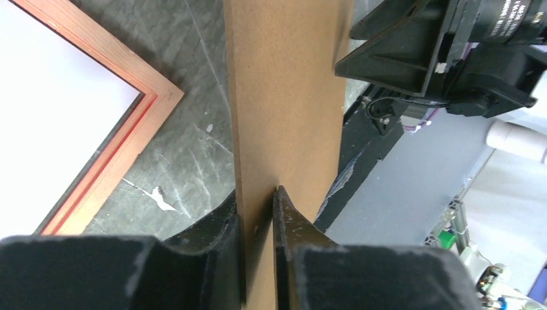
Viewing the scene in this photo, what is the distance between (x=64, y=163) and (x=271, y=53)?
0.195 metres

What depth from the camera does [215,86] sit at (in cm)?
26.3

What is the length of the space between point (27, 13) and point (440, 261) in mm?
246

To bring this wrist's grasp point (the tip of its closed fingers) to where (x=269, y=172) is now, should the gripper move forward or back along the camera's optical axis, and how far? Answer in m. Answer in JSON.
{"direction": "back", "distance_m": 0.027}

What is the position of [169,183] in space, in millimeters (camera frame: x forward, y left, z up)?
(268, 99, -25)

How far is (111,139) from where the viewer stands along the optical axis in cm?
22.2

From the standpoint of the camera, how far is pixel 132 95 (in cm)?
22.2

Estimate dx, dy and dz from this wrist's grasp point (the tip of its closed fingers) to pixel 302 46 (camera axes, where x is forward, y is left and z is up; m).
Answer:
(0.004, -0.023, 0.078)

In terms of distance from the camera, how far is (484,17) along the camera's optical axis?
21.1cm

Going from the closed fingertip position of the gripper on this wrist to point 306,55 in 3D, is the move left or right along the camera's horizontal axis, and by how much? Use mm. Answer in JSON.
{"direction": "right", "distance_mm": 26}

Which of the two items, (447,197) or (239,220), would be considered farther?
(447,197)

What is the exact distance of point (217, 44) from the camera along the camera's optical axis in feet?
0.823

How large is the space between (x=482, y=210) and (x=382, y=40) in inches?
69.18

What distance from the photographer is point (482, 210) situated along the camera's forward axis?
154.6cm

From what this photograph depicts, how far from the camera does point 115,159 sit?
0.708 feet

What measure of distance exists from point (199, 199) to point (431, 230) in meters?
0.658

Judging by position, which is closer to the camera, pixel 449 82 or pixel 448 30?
pixel 448 30

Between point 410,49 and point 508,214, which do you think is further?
point 508,214

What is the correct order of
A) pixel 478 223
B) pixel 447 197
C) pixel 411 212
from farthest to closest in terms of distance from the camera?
1. pixel 478 223
2. pixel 447 197
3. pixel 411 212

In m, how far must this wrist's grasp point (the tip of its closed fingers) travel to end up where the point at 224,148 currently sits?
0.151

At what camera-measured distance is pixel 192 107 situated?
0.843ft

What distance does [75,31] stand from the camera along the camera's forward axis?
0.584 feet

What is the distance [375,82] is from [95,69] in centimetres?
22.7

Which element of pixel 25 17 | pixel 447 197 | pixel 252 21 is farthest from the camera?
pixel 447 197

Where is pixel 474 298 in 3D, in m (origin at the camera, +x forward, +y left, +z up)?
(0.030, -0.022, -0.015)

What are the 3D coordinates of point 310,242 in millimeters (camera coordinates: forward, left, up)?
(77, -10, -24)

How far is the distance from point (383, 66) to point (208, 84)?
0.157 m
